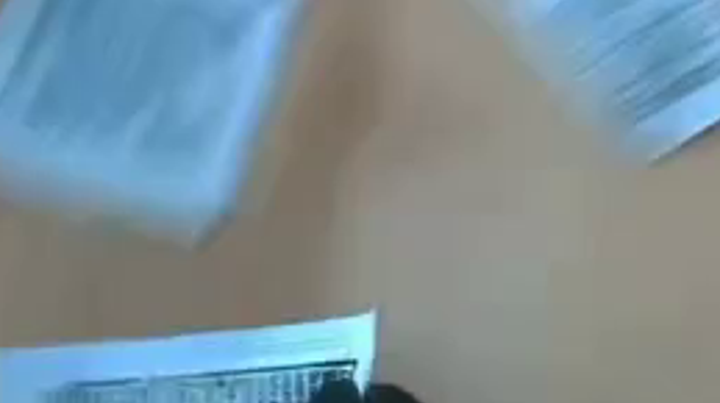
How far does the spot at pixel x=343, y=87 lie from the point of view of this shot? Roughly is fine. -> 6 inches
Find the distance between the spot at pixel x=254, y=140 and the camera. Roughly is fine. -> 6 inches
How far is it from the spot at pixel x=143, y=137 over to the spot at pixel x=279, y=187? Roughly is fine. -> 1 inch
